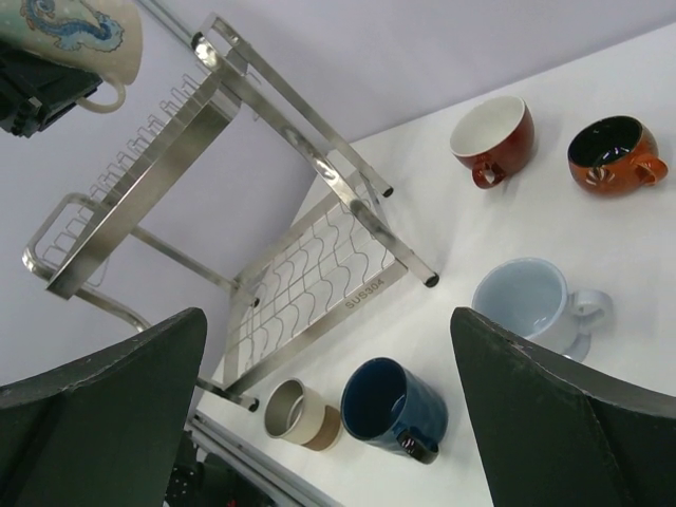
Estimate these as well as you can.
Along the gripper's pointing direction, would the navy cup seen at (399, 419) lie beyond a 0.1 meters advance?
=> no
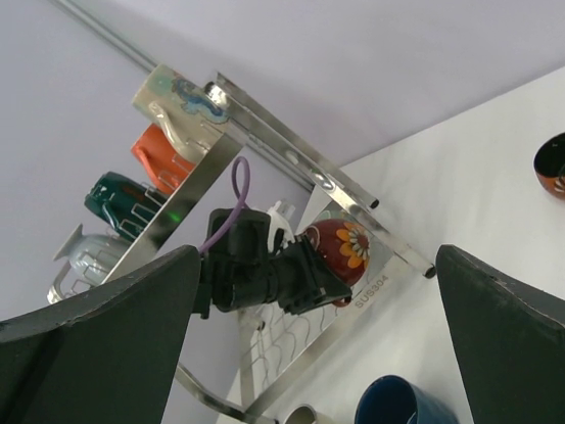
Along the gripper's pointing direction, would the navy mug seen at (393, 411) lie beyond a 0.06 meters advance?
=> no
